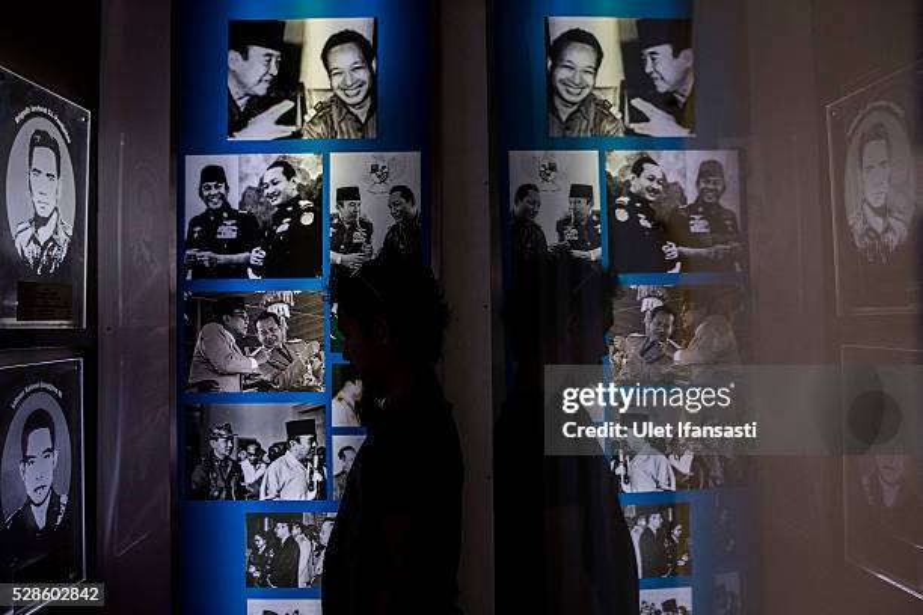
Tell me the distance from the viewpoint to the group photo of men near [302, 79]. 6.8 ft.
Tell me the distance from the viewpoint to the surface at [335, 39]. 6.8 ft.
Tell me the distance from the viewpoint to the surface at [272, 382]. 6.8 ft.
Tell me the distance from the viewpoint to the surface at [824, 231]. 7.1 ft.
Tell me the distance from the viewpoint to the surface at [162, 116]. 6.9 ft.
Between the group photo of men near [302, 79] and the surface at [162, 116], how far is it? 1.3 ft.
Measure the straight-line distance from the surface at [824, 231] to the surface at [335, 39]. 4.8 ft.
